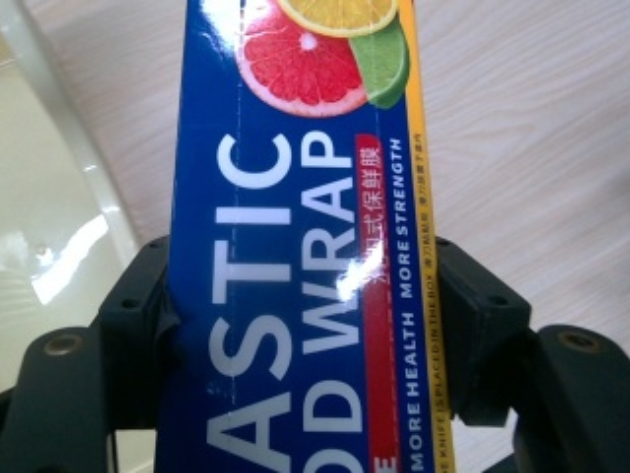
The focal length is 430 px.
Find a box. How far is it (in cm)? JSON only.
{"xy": [304, 389], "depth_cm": 7.9}
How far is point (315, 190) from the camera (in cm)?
8.9
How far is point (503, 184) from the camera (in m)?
0.372
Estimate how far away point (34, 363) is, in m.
0.064
